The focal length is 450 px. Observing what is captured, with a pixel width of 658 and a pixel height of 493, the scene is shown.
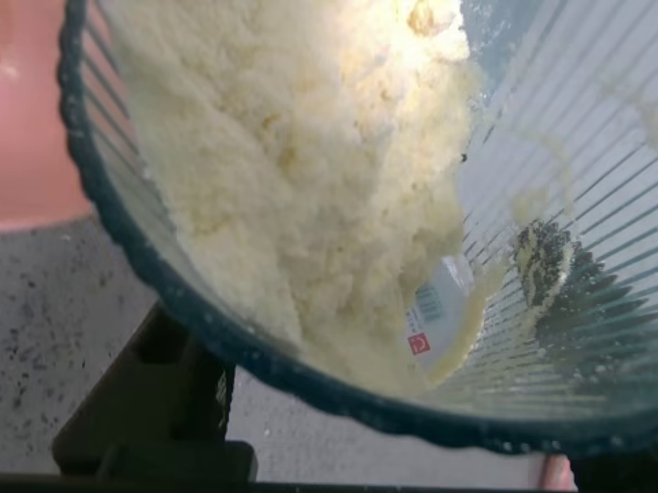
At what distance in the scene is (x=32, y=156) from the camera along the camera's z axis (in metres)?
0.15

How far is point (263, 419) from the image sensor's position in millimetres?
299

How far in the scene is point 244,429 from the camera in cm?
28.6

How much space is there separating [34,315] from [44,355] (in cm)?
1.8

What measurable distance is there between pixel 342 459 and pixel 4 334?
274 mm

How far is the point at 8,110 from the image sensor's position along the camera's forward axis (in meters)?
0.16

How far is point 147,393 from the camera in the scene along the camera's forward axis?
75 mm

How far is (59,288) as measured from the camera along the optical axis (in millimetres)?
198

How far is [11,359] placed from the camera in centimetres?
18.6

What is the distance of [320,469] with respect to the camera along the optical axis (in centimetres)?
34.8

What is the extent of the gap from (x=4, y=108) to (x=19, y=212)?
0.187 feet

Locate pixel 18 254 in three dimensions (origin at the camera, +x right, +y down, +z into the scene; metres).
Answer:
(-0.126, 0.003, 0.186)

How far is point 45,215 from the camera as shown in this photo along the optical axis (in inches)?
5.22

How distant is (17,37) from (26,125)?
0.04 m

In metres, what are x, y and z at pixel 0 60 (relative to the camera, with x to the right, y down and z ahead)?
(-0.119, -0.067, 0.166)

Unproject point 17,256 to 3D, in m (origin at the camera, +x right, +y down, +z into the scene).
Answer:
(-0.127, 0.004, 0.186)
